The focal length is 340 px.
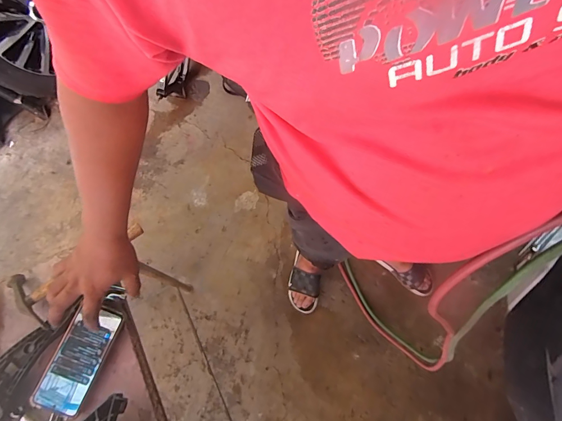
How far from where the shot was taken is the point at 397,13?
0.17 meters

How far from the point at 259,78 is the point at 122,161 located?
28.2 centimetres

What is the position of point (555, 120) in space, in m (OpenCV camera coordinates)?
(0.180, -0.060, 0.228)

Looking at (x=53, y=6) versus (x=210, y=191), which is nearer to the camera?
(x=53, y=6)

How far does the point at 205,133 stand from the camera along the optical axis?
1525 mm

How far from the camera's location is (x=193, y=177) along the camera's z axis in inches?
57.68

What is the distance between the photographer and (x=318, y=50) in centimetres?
19.0

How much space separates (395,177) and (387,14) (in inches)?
5.22

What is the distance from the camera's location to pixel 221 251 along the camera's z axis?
53.17 inches

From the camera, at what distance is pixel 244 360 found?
1.20 m

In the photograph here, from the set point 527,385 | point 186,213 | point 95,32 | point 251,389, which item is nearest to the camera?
point 95,32

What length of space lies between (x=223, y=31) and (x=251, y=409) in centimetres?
120.3

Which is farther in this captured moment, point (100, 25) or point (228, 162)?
point (228, 162)

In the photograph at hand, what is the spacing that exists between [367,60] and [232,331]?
118.8cm

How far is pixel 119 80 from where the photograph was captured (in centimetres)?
31.2

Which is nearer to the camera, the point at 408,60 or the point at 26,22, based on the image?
the point at 408,60

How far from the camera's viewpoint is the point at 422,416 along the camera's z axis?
3.795 ft

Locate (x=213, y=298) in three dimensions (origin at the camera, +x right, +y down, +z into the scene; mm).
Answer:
(-256, 328, 1277)

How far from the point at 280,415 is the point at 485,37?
1.20 metres

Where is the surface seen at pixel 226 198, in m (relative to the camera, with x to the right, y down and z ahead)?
(-0.235, -0.053, 1.429)

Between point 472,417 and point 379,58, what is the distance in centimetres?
134.3

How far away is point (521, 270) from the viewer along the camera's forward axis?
1.546 feet

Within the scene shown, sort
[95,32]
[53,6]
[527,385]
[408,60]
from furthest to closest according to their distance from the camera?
[527,385]
[95,32]
[53,6]
[408,60]
